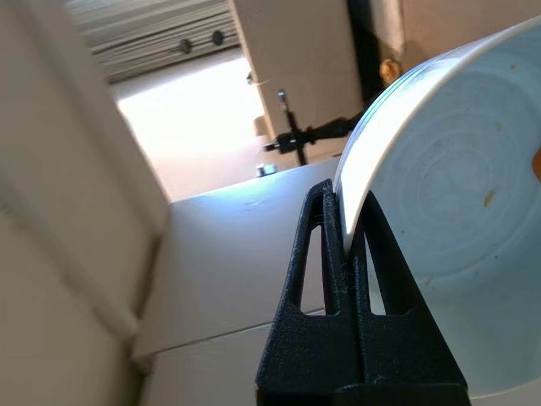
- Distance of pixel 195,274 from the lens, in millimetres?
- 617 mm
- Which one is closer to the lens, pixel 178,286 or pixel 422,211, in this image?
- pixel 422,211
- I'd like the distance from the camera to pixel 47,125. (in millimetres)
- 517 mm
